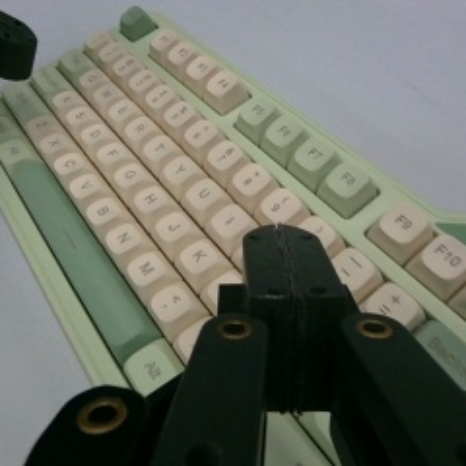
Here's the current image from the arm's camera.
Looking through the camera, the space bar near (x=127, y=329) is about 15.3 centimetres away.
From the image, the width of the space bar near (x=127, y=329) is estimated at 1.6 centimetres.
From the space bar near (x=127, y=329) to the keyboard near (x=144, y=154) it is 8.7 centimetres.
